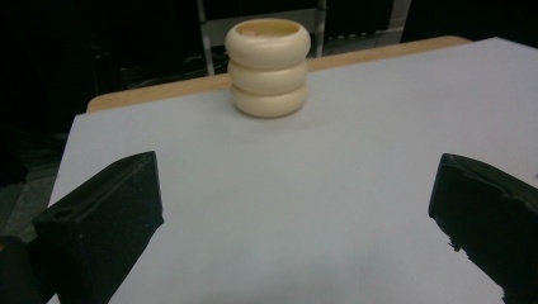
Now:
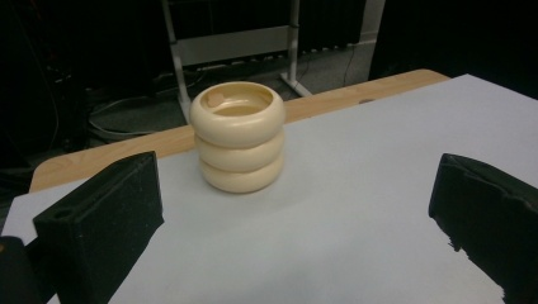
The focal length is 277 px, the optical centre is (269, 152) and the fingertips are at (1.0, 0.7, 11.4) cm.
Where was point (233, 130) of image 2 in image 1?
[263, 51]
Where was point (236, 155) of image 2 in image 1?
[264, 76]
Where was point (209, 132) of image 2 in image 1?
[242, 53]
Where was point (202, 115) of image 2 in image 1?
[236, 39]
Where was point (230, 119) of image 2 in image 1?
[261, 42]
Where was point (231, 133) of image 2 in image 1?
[261, 54]
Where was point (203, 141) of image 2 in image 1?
[236, 65]
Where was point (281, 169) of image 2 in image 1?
[303, 101]
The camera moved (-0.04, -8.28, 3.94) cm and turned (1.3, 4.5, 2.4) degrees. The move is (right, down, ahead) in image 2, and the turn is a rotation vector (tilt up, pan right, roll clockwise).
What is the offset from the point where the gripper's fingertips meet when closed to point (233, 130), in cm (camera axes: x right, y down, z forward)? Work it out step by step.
Match in image 1: (263, 51)
Lens distortion: small
Without the rotation = (263, 51) rotated by (-1.3, -4.5, -2.4) degrees = (237, 58)
Parallax in y = 58 - 130 = -72 px
Pixels from centre = 58 - 152 = -94 px
Depth = (focal length * move down - pixels from centre * move ahead) / parallax = (277 * (-8.28) - (-94) * 3.94) / (-72) = (-2293.56 - (-370.36)) / (-72) = -1923.2 / (-72) = 26.7 cm
Right of the camera = (x - centre x) * depth / focal length = (233 - 269) * 26.7 / 277 = -3.5 cm
Down from the camera = (y - centre y) * depth / focal length = (130 - 152) * 26.7 / 277 = -2.1 cm
From the fingertips = (right, down, depth) - fingertips = (-3.5, -2.1, 26.7) - (1.0, 0.7, 11.4) = (-4.5, -2.8, 15.3) cm
Would the fingertips close on that exact spot? no
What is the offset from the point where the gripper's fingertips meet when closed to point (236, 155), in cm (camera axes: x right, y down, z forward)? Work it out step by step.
Match in image 1: (264, 76)
Lens distortion: small
Without the rotation = (264, 76) rotated by (-1.3, -4.5, -2.4) degrees = (239, 83)
Parallax in y = 83 - 155 = -72 px
Pixels from centre = 83 - 152 = -69 px
Depth = (focal length * move down - pixels from centre * move ahead) / parallax = (277 * (-8.28) - (-69) * 3.94) / (-72) = (-2293.56 - (-271.86)) / (-72) = -2021.7 / (-72) = 28.1 cm
Right of the camera = (x - centre x) * depth / focal length = (236 - 269) * 28.1 / 277 = -3.3 cm
Down from the camera = (y - centre y) * depth / focal length = (155 - 152) * 28.1 / 277 = 0.3 cm
From the fingertips = (right, down, depth) - fingertips = (-3.3, 0.3, 28.1) - (1.0, 0.7, 11.4) = (-4.3, -0.4, 16.7) cm
Would the fingertips close on that exact spot? no
